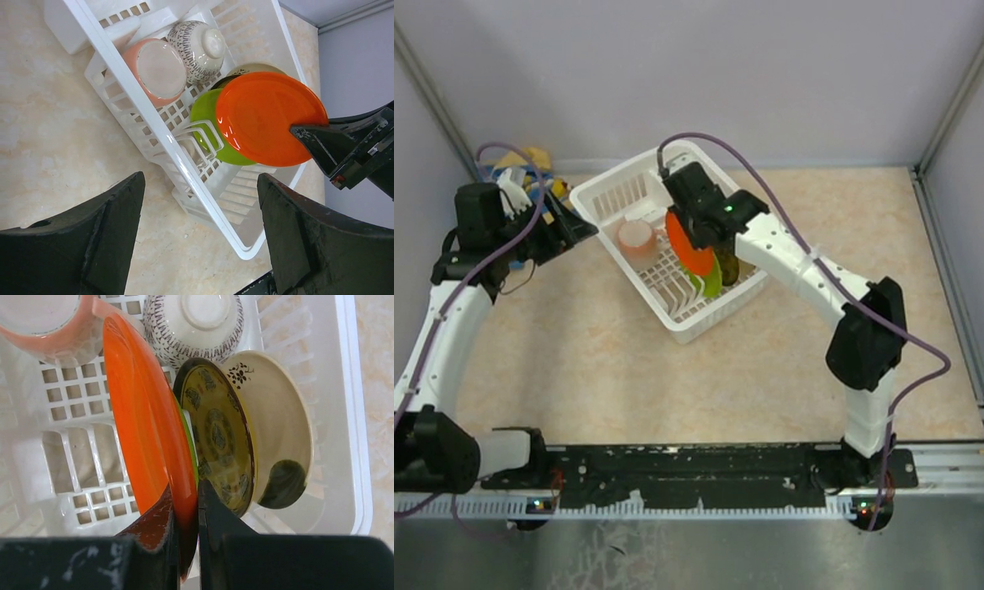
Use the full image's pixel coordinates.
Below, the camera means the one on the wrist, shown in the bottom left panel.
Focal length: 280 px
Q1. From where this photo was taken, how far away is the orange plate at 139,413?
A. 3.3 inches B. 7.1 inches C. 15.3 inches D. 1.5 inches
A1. B

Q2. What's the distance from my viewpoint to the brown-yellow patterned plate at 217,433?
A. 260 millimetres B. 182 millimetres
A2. A

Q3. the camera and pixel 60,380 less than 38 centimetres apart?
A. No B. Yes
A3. B

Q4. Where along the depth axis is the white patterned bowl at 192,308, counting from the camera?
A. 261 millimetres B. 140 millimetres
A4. A

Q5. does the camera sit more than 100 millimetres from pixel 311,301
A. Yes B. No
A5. A

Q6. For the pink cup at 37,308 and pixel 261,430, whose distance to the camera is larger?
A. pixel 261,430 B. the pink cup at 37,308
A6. A

